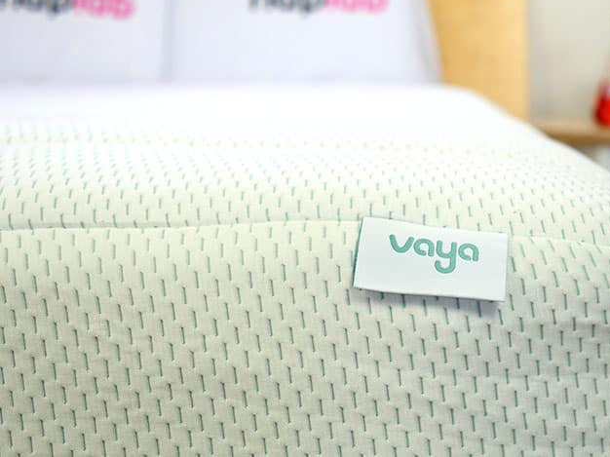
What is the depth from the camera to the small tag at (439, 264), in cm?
89.9
